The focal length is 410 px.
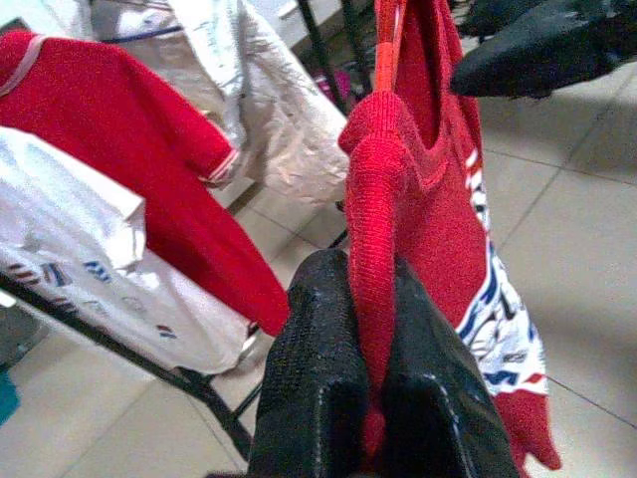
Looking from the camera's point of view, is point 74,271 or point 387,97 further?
point 74,271

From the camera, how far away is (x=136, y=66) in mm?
490

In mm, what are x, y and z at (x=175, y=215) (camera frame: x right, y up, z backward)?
(-238, 45, -652)

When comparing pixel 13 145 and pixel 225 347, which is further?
pixel 225 347

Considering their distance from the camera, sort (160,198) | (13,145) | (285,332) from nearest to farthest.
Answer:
(285,332) → (13,145) → (160,198)

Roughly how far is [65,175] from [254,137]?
33.7 cm

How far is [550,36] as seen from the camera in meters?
0.158

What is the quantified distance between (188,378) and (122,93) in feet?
2.282

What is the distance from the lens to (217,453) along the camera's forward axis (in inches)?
36.59

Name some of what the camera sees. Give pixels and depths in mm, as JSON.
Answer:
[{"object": "red cloth", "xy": [373, 220], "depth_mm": 67}]

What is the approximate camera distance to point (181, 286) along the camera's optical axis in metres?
0.695

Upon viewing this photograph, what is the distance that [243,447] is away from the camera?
3.022ft

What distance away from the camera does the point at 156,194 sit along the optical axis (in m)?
0.620

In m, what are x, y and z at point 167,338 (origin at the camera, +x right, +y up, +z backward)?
(-0.291, -0.178, -0.757)

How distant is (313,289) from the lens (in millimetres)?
69

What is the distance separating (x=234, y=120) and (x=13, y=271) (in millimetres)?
410

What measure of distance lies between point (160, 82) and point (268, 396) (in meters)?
0.535

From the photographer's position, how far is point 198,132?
21.35 inches
